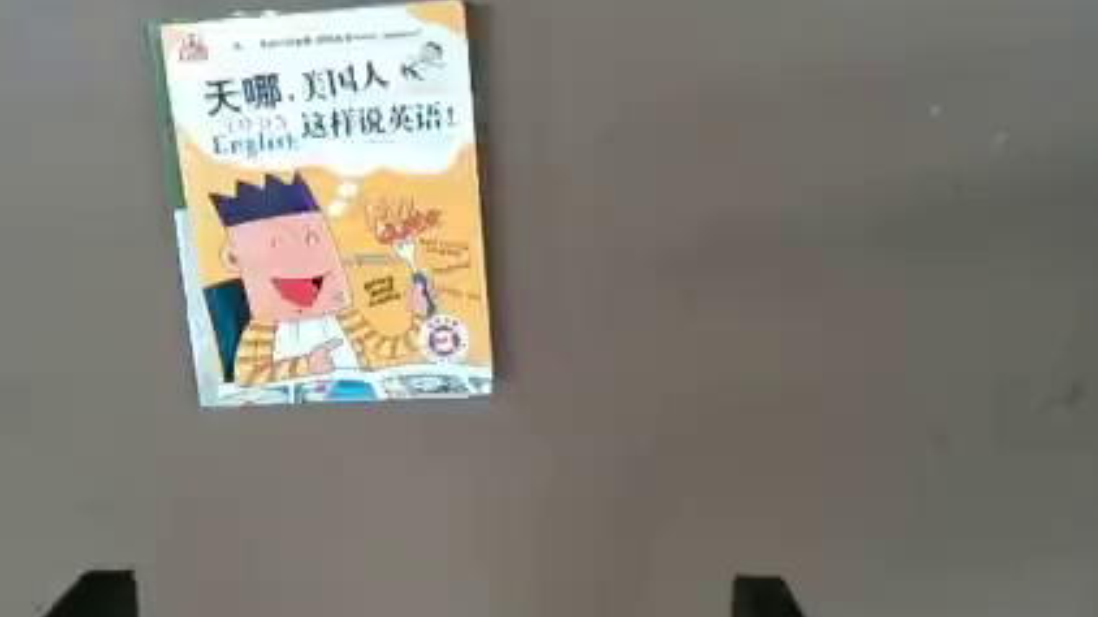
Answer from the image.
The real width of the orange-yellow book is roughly 18.1 cm.
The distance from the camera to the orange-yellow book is 59.3 cm.
